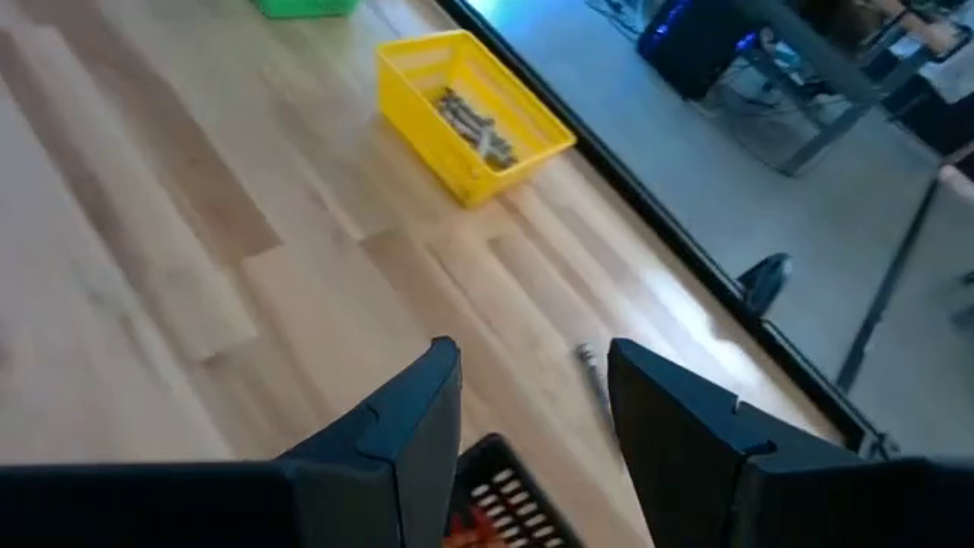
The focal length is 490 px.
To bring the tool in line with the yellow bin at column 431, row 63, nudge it left.
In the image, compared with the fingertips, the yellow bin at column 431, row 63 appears higher.
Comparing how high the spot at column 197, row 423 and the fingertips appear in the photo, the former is lower.
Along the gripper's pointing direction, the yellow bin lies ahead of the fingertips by 39 cm.
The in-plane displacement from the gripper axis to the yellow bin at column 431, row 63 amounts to 7 cm left and 8 cm up.
